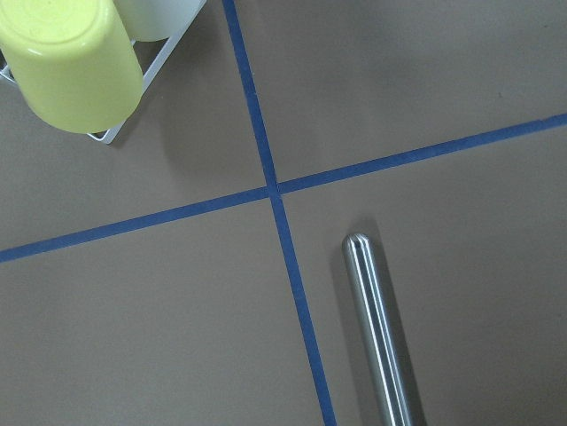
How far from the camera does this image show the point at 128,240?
0.349 m

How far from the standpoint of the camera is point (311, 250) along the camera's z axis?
346mm

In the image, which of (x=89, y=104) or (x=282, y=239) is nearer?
(x=89, y=104)

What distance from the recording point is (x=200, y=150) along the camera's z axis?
0.350m

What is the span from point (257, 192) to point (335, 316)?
12.3cm

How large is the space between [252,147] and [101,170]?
0.429ft

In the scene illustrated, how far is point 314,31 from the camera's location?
1.153 ft

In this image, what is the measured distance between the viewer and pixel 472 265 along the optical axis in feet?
1.126

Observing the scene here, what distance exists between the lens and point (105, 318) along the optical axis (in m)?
0.347

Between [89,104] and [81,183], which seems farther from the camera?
[81,183]

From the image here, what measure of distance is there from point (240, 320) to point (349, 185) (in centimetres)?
14.5

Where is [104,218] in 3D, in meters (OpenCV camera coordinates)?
(-0.153, 0.003, 0.350)

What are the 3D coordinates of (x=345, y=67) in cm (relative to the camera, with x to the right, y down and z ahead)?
(5.3, -12.6, 35.0)

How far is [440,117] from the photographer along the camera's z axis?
34.7cm

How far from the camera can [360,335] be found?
343 mm

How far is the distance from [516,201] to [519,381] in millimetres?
149

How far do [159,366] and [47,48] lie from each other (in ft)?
0.834

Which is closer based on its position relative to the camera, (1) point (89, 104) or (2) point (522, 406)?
(1) point (89, 104)

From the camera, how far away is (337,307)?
34.4 centimetres

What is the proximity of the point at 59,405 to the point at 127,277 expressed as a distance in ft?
0.399

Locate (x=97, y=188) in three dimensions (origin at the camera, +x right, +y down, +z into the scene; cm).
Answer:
(-15.9, -2.3, 35.1)
